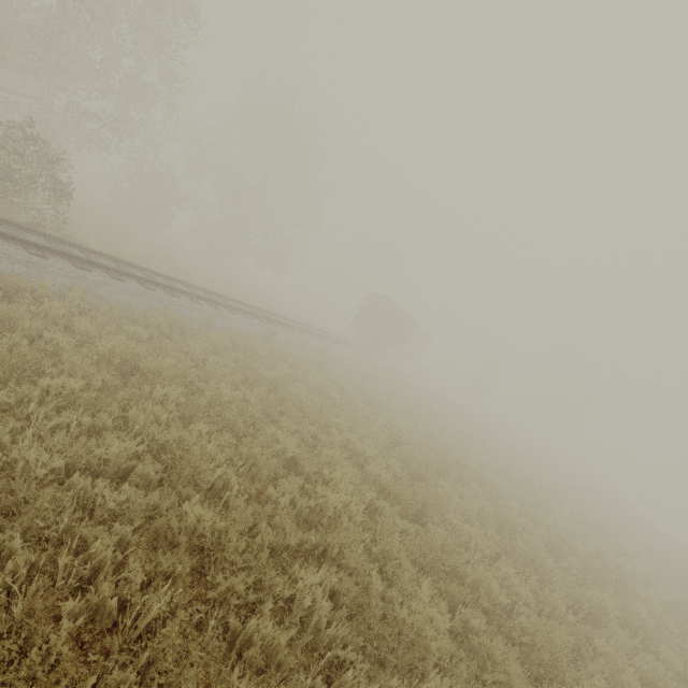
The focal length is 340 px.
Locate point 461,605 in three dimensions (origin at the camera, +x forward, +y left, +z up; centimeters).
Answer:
(541, -185, -411)

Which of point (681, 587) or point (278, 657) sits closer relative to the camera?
point (278, 657)

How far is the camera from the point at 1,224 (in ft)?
30.0

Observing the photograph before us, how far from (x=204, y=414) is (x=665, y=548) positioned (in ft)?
89.7

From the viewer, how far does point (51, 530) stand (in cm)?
323

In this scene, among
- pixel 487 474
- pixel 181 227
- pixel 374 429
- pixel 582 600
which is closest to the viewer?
pixel 582 600

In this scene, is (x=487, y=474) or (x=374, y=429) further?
(x=487, y=474)

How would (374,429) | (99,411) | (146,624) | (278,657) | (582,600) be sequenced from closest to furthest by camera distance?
(146,624), (278,657), (99,411), (582,600), (374,429)

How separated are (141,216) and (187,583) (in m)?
30.1

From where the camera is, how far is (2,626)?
91.4 inches

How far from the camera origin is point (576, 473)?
31.3 meters

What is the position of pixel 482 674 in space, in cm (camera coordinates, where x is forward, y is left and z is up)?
(452, -181, -434)

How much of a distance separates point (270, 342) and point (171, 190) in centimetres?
1979

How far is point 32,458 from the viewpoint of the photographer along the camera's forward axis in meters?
3.48

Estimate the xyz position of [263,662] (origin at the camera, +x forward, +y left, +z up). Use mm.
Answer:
(3217, 749, -2981)

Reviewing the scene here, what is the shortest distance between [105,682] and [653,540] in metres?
26.9

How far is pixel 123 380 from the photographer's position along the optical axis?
6.74 m

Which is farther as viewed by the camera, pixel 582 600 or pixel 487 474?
pixel 487 474

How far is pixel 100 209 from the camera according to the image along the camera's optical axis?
24.9 meters

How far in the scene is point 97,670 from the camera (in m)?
2.73

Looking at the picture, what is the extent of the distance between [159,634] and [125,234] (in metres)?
21.9
